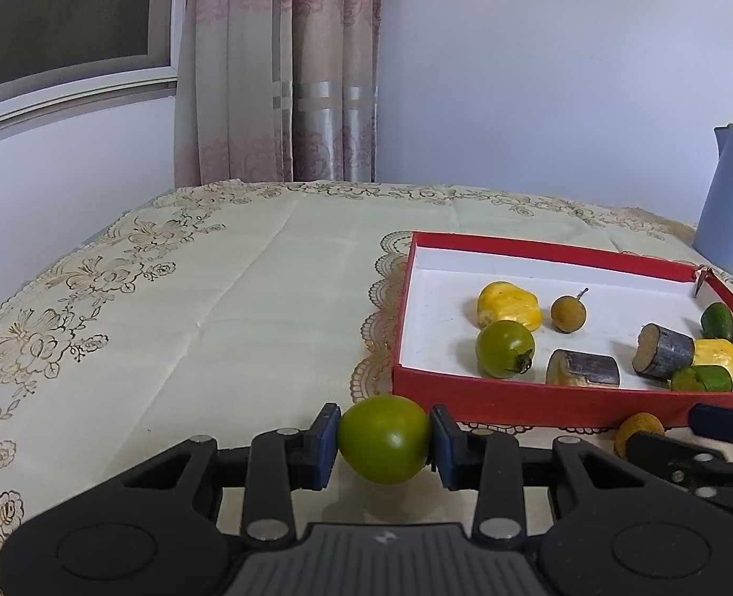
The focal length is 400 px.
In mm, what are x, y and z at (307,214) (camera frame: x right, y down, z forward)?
(-73, -104, 481)

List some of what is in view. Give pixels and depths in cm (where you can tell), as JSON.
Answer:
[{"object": "green tomato", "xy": [383, 438], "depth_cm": 12.1}, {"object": "pale embroidered tablecloth", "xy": [202, 311], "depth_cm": 29.0}, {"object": "longan", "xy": [637, 427]}, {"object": "red tray", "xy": [499, 403], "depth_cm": 18.4}]

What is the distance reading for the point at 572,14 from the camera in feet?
2.663

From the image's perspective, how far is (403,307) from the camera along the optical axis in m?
0.238

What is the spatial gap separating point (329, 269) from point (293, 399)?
16.1cm

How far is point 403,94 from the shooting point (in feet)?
3.885

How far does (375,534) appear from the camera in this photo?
0.188ft

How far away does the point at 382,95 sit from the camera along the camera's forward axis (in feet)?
4.006

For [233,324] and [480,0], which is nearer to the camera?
[233,324]

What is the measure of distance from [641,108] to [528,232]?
0.841 meters

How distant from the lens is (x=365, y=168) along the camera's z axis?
3.738 feet

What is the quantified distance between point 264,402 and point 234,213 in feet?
1.132

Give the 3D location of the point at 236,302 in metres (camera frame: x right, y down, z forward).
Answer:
(-0.102, 0.003, 0.301)

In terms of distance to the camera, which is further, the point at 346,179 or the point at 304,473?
the point at 346,179

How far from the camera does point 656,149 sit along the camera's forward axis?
2.840 ft

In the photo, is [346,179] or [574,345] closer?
[574,345]

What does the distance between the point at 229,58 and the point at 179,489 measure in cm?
87.0

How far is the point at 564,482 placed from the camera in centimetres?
7.1
